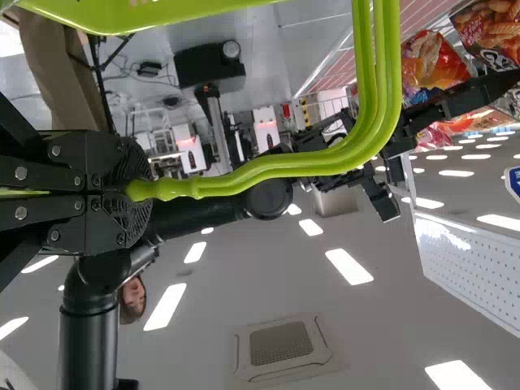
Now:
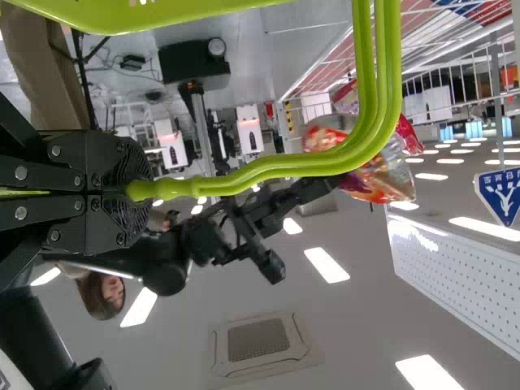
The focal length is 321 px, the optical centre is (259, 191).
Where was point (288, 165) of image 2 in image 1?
moved
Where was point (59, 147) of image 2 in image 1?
on the gripper
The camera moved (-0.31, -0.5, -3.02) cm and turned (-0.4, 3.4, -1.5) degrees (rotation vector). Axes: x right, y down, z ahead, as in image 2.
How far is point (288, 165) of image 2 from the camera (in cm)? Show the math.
In image 1: it moved, so can't triangulate
Estimated depth: about 18.0 cm
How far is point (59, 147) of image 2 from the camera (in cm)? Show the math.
In image 1: it moves with the camera, so can't triangulate
Estimated depth: about 12.9 cm
